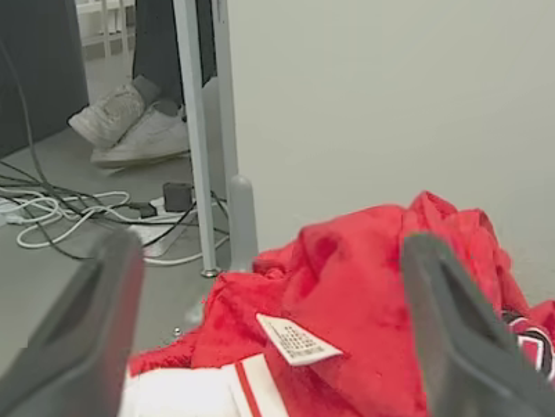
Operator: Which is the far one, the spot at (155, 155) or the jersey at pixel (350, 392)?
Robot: Measured from the camera, the farther of the spot at (155, 155) and the jersey at pixel (350, 392) is the spot at (155, 155).
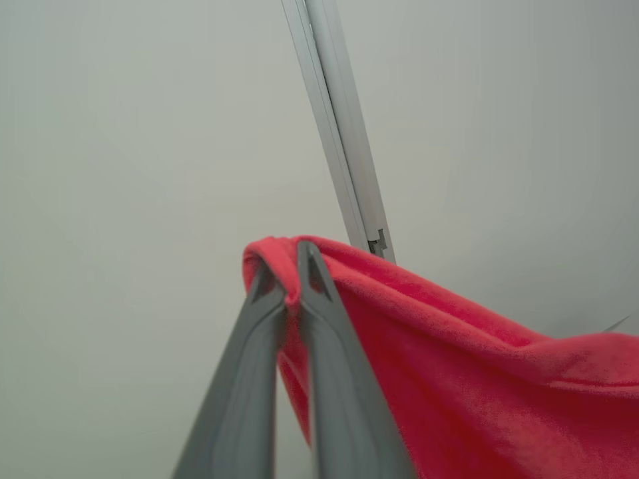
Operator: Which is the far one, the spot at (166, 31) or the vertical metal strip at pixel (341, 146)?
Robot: Measured from the camera, the farther of the spot at (166, 31) and the vertical metal strip at pixel (341, 146) is the vertical metal strip at pixel (341, 146).
